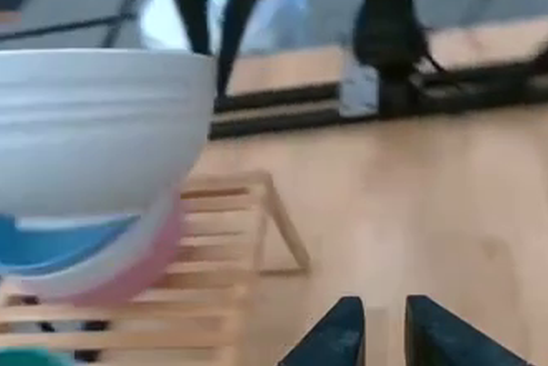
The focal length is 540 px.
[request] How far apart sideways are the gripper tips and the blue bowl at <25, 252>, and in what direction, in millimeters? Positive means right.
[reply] -256
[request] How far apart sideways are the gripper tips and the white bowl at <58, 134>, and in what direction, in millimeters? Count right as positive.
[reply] -119
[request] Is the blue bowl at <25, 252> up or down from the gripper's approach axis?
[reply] down
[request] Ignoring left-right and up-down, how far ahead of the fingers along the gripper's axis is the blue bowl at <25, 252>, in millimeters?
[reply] 281
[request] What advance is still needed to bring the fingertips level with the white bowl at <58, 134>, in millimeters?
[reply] 106
